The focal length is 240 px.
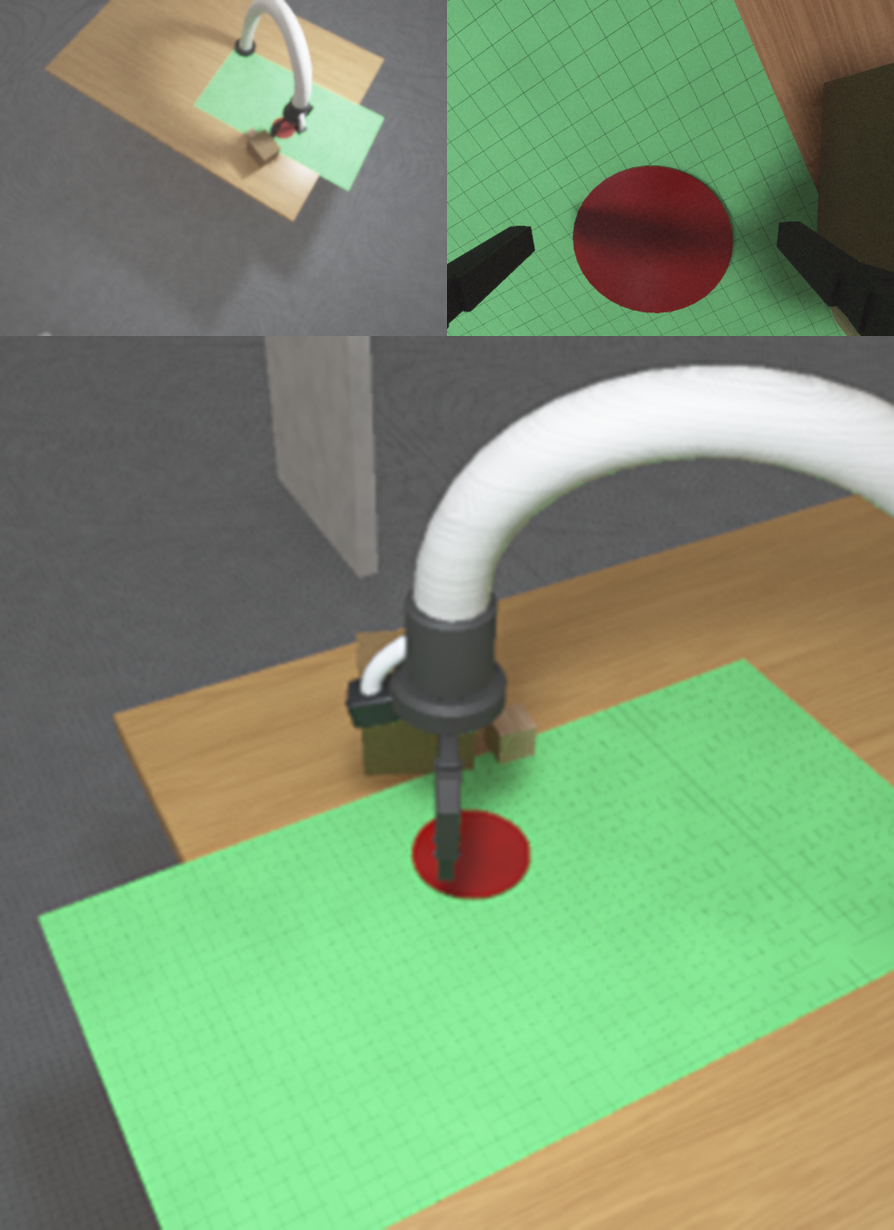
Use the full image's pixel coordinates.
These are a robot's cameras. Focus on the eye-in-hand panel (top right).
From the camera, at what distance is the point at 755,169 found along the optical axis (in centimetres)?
13.3

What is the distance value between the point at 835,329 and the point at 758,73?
0.169 metres

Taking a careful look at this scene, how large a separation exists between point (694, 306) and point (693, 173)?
0.088 metres

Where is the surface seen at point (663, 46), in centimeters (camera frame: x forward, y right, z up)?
(12.3, -0.4, 6.0)

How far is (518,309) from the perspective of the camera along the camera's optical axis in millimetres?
152

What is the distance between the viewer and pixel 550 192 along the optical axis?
13.7 centimetres

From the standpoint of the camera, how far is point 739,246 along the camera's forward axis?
0.141 m

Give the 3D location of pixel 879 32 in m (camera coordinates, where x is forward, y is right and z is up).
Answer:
(0.121, 0.102, 0.065)

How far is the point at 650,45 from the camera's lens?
0.123 metres

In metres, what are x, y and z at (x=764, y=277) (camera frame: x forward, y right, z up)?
(0.144, 0.059, -0.069)

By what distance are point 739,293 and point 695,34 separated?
150mm

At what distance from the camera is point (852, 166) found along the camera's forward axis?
0.106 meters

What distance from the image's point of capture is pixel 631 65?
12.5 cm

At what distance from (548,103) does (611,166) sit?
0.151 ft

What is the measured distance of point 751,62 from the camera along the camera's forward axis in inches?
4.86

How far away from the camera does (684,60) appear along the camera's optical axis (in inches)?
4.88
